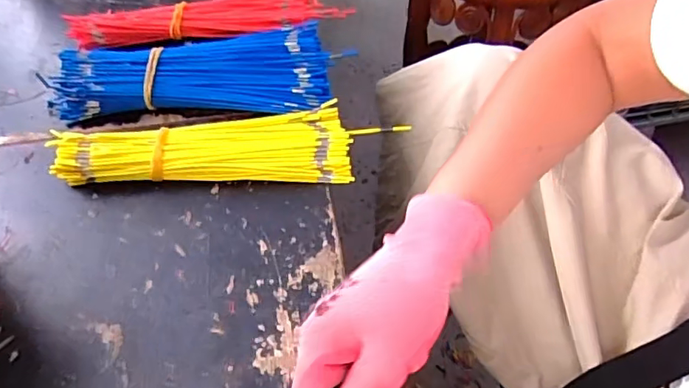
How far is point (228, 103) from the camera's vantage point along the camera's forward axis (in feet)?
1.562

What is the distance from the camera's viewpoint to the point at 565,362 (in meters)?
0.461

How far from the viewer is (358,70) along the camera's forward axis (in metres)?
1.350

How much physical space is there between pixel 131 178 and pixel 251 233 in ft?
0.378

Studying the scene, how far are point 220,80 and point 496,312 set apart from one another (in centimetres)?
31.8

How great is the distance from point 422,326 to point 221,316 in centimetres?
16.0

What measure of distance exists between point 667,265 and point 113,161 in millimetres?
449

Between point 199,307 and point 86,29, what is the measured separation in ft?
1.076

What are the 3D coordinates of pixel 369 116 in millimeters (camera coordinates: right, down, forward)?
(61, -185, 1293)

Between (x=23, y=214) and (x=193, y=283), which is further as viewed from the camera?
(x=23, y=214)

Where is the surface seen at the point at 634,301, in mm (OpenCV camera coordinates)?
(228, 84, 423)

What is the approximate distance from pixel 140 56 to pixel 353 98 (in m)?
0.865

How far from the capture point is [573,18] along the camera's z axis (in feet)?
1.227

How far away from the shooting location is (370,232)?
41.27 inches

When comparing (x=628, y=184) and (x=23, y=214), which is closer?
(x=23, y=214)

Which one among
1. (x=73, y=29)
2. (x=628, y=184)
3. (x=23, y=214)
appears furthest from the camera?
(x=73, y=29)

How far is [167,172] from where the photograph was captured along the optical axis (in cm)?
43.2

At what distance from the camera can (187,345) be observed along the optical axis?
0.362 m

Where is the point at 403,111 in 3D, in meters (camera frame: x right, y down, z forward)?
(0.068, -0.094, 0.613)

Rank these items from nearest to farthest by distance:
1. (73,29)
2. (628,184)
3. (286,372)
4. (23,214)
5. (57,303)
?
(286,372), (57,303), (23,214), (628,184), (73,29)

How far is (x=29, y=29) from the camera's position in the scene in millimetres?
576

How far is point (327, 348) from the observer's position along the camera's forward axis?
0.272m
